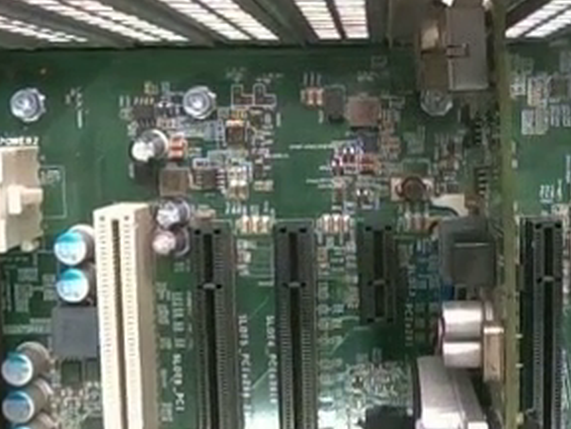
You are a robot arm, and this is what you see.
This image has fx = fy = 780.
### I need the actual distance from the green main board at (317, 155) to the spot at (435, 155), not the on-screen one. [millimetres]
30mm.

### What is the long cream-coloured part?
A PCI expansion slot

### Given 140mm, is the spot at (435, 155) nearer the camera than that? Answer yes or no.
No.

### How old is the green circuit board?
The photo doesn't show how old the board is.

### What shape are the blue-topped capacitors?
They are cylindrical, with round tops.

